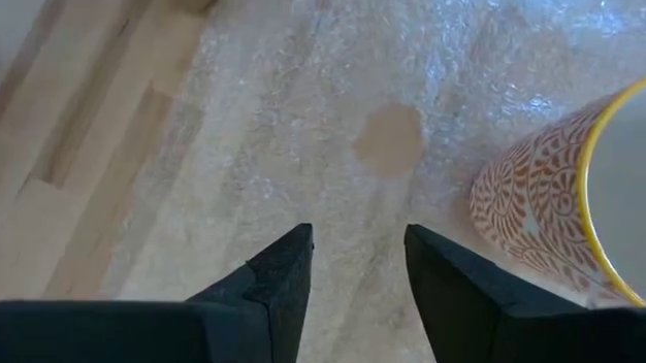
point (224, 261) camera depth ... 0.214 m
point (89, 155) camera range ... 0.221 m
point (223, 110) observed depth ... 0.223 m
